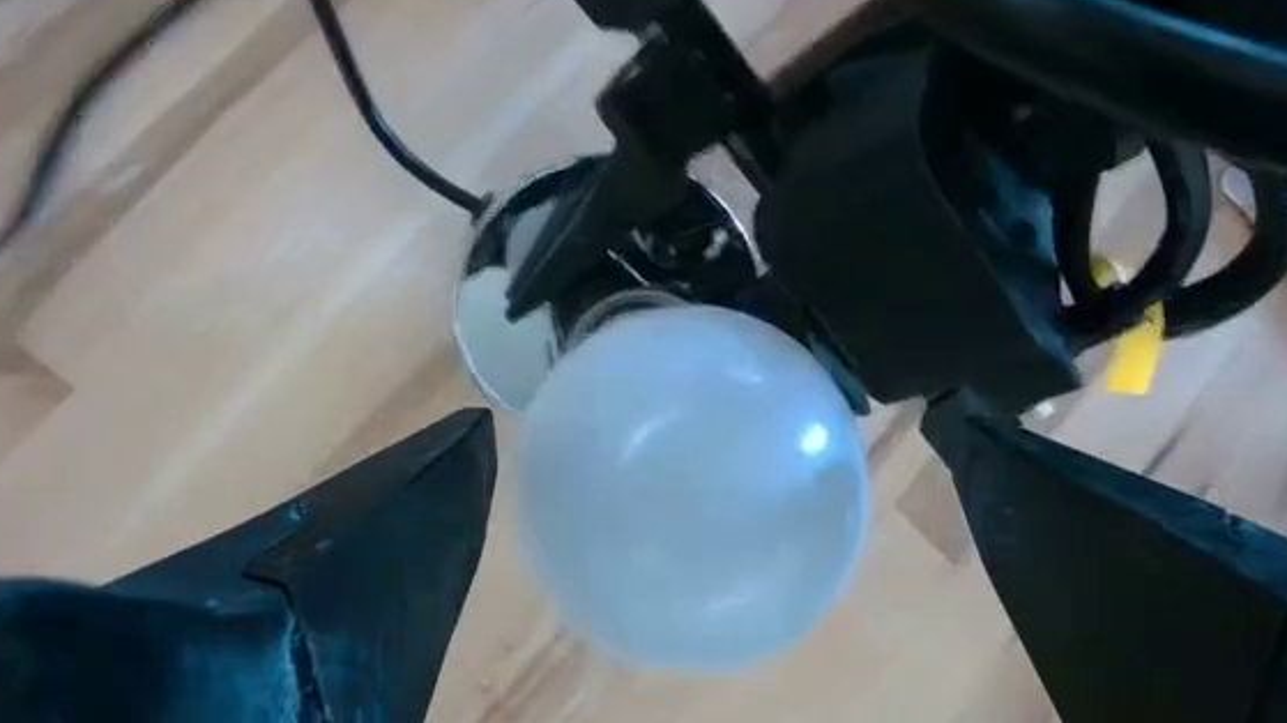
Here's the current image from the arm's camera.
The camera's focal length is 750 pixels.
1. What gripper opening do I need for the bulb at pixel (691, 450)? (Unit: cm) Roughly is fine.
about 5 cm
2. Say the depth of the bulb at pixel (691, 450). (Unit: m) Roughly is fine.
about 0.11 m
